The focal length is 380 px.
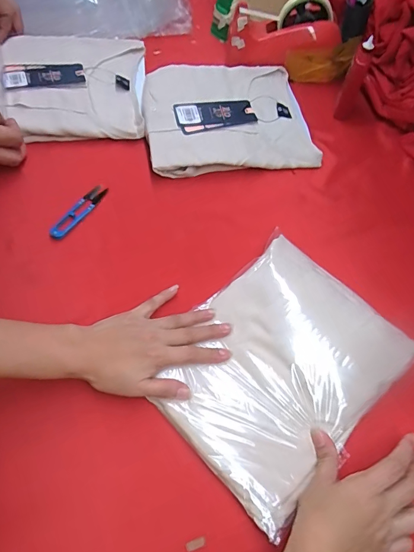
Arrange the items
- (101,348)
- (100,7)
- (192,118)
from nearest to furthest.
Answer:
(101,348) < (192,118) < (100,7)

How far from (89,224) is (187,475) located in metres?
0.33

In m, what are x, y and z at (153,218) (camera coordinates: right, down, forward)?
(-0.072, -0.079, 0.515)

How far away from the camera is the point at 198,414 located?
0.39 m

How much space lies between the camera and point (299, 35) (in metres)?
0.63

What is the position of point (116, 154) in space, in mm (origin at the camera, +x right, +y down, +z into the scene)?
(-132, -177, 552)

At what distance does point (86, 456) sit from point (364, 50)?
0.64 m

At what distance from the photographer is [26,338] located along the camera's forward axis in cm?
35.1

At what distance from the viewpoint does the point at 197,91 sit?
577 mm

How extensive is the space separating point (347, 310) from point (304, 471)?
0.570 feet

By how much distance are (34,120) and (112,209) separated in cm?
18.8

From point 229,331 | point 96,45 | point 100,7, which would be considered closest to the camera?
point 229,331

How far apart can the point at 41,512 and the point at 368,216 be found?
0.53 metres

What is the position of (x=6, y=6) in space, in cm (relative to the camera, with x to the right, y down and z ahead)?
(-31.3, -42.0, 58.9)

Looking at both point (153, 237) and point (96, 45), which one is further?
point (96, 45)

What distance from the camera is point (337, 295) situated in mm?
434

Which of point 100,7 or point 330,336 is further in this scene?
point 100,7

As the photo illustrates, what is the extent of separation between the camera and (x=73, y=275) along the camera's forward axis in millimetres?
472

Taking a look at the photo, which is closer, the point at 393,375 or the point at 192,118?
the point at 393,375

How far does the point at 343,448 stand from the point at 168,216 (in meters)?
0.35

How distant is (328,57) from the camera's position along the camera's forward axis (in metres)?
0.64

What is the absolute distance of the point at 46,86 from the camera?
22.74 inches

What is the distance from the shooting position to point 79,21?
28.23 inches
